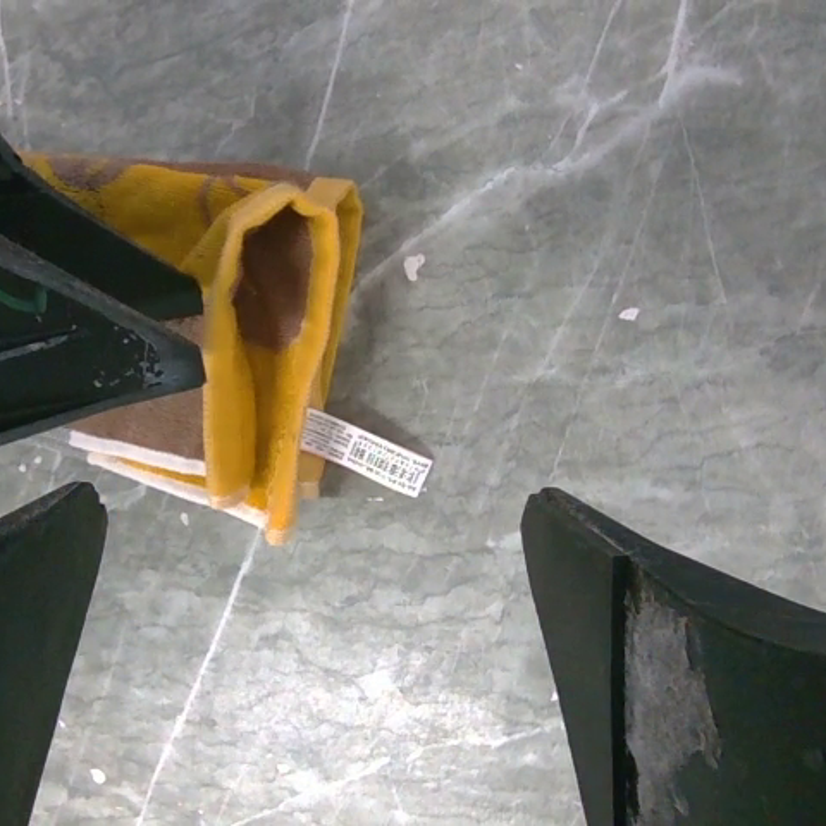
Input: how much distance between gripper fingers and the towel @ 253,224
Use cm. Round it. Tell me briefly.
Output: The gap between the jaw tips and the towel @ 253,224 is about 13 cm.
